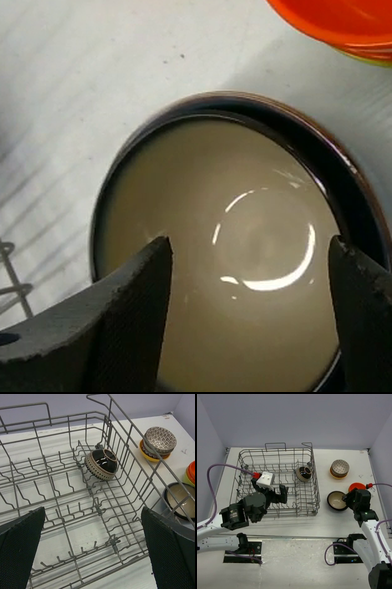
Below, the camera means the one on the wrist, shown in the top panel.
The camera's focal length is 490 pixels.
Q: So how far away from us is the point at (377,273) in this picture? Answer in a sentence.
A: From where the picture was taken, the point at (377,273) is about 0.111 m away.
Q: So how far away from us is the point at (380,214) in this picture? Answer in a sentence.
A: From where the picture was taken, the point at (380,214) is about 0.158 m away.
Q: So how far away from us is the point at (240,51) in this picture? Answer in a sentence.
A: From where the picture was taken, the point at (240,51) is about 0.259 m away.
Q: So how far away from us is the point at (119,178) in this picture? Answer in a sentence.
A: From where the picture was taken, the point at (119,178) is about 0.220 m away.
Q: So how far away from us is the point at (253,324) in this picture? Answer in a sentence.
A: From where the picture was taken, the point at (253,324) is about 0.229 m away.
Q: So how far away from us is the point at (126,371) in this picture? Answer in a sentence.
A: From where the picture was taken, the point at (126,371) is about 0.103 m away.
